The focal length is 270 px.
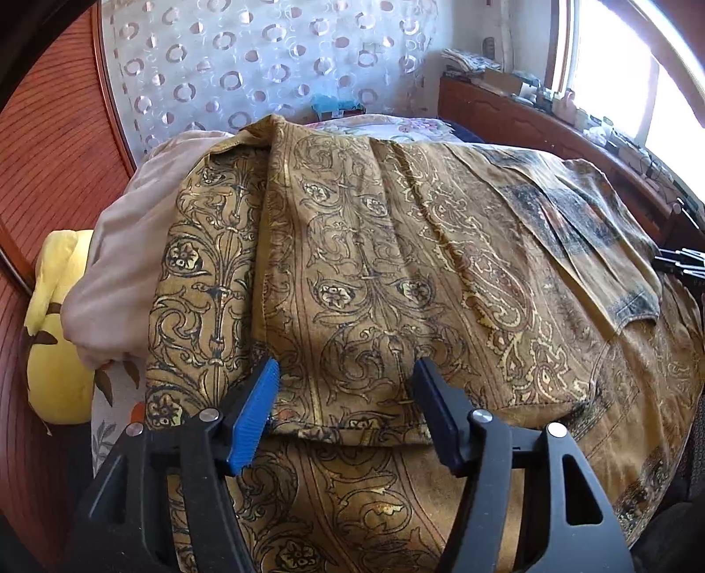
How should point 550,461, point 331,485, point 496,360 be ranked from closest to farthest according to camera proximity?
point 550,461 < point 331,485 < point 496,360

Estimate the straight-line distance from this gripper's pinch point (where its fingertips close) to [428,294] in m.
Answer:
0.060

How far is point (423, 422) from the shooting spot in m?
0.102

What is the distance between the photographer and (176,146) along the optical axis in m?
0.195

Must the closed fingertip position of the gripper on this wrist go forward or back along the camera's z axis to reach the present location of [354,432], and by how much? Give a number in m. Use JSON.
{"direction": "back", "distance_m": 0.031}

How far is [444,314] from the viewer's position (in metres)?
0.139

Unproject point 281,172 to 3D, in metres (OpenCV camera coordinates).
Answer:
(-0.040, -0.077, 0.154)

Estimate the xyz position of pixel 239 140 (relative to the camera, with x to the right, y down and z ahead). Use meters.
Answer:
(-0.075, -0.111, 0.160)

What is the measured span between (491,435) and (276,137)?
200 millimetres

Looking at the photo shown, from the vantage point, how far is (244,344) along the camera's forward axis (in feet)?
0.384

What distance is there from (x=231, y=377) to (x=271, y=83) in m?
1.922

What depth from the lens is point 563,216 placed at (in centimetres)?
19.3

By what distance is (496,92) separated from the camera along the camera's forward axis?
1.168 meters

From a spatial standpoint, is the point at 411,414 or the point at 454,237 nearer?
the point at 411,414

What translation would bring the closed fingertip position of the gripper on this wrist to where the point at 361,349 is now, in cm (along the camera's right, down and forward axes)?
(0.7, -1.2, -1.3)

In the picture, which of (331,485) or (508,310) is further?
(508,310)

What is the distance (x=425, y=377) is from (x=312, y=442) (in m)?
0.054

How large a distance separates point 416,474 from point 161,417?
10.6 centimetres

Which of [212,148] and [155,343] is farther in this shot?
[212,148]

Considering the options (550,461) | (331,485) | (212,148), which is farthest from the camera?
(212,148)

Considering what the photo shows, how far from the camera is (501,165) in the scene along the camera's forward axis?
236 millimetres

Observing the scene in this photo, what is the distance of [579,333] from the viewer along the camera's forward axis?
12.9 centimetres

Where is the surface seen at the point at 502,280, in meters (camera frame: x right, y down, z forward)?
(0.097, -0.011, 0.150)

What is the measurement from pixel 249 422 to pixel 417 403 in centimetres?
6.8

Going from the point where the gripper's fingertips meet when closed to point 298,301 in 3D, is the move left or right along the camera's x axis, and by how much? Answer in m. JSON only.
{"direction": "left", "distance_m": 0.022}

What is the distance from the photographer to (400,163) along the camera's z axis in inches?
8.32

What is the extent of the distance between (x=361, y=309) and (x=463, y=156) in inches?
8.78
